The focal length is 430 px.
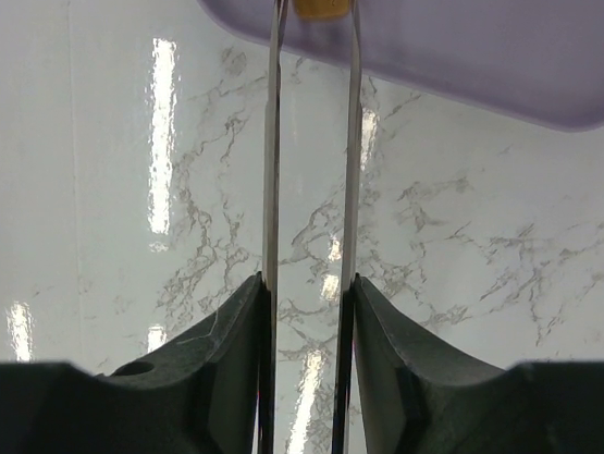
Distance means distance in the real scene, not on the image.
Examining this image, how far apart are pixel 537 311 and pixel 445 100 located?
14.4cm

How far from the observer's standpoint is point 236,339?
91 mm

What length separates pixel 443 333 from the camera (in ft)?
0.869

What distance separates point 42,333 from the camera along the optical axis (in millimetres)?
276

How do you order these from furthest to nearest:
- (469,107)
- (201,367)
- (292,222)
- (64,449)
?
(292,222) → (469,107) → (201,367) → (64,449)

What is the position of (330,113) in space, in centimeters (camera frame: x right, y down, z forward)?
(1.4, -5.8, 21.6)

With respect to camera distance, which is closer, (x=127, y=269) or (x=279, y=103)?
(x=279, y=103)

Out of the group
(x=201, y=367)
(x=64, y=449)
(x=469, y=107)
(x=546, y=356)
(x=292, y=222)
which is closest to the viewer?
(x=64, y=449)

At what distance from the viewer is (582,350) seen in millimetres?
265

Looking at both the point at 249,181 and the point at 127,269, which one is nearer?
the point at 249,181

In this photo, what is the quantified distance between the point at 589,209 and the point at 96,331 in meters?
0.304

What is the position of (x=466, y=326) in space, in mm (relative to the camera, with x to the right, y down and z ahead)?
(102, 62, 262)

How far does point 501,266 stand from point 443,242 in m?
0.039

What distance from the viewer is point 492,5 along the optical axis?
0.629ft

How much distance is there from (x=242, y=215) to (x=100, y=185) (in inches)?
3.12

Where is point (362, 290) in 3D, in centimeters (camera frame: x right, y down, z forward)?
(1.8, 1.9, 12.6)

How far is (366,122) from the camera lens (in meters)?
0.217

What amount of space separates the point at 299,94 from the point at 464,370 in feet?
0.565

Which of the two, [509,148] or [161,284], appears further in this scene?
[161,284]

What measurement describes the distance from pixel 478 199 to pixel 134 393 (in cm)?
22.1

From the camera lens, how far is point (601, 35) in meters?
0.194

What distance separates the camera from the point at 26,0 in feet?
0.662

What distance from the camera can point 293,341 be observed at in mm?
271
